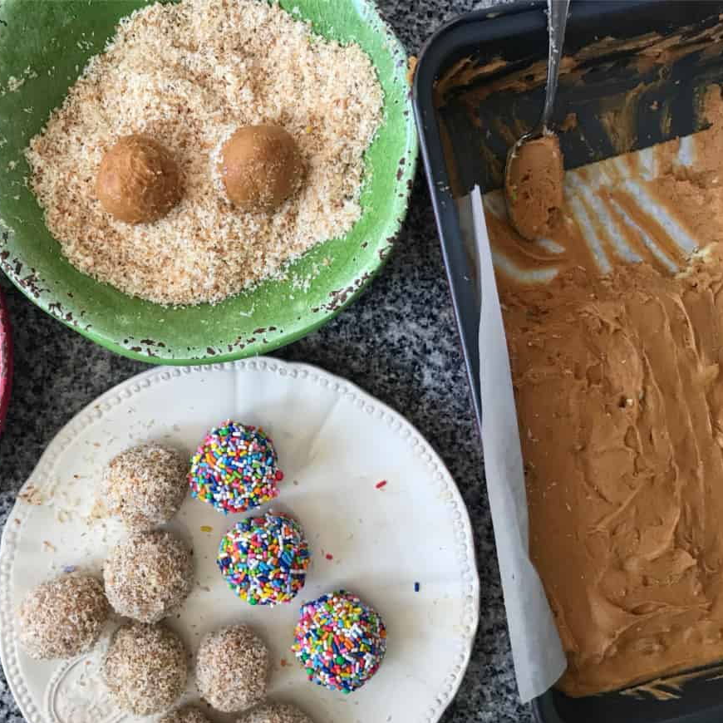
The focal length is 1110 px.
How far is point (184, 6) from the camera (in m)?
0.453
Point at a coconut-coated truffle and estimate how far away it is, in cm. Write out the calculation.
Position in the image: (63, 617)
Opposite edges: (24, 648), (102, 584)
Size in the image = √((102 − 24)² + (648 − 584)²) = 101 px
Physical size ≈ 4.1 cm
Depth = focal length × physical size ÷ size in the image = 1110 × 4.1 ÷ 101 = 45.1 cm
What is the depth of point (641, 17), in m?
0.422
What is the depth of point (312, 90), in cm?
44.6
